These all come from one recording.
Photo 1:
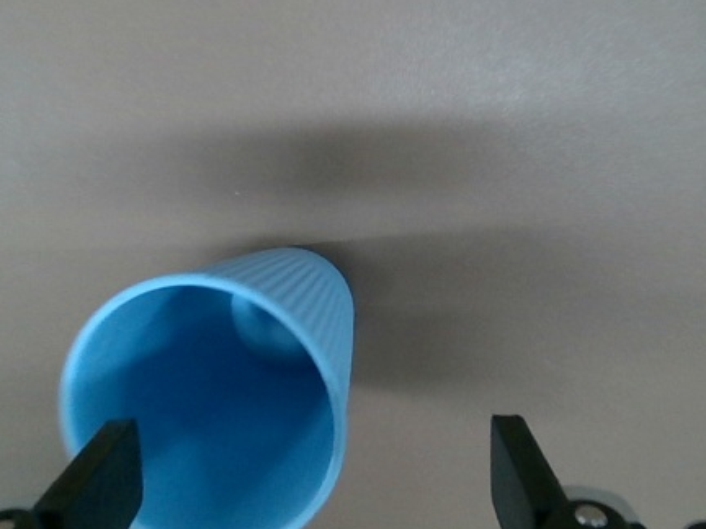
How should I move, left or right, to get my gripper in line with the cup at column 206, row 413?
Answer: Going by the photo, left.
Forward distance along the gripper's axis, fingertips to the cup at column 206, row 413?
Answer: I'd say 66 mm.
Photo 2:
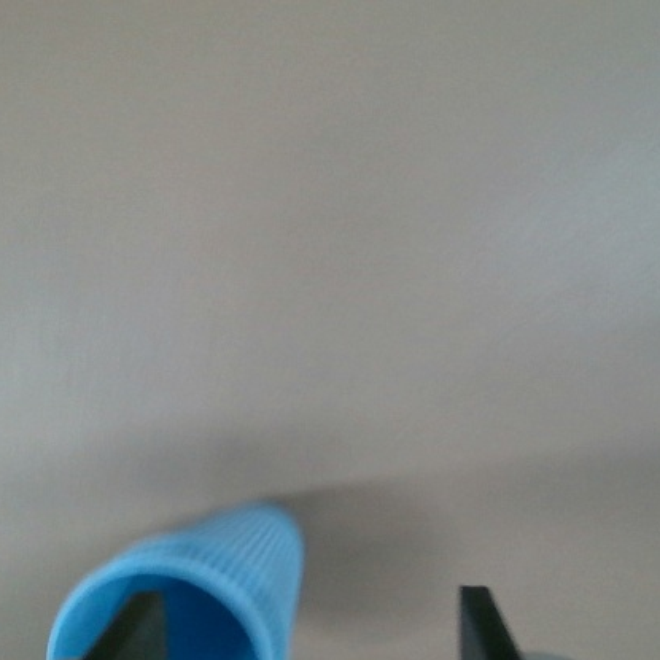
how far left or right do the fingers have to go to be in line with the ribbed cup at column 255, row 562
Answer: Roughly 25 mm left.
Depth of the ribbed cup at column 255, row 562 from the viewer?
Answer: The depth is 234 mm.
